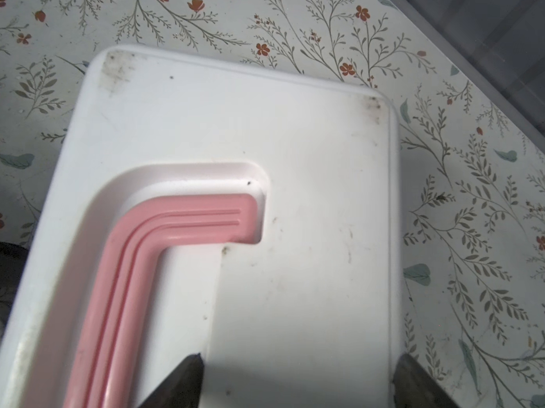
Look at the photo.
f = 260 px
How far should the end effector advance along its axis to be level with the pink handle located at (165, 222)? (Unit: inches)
Roughly 1.1 inches ahead of the tips.

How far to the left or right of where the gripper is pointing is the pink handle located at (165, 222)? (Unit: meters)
Best guess: 0.049 meters to the left.

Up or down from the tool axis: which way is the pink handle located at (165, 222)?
Move the gripper up.

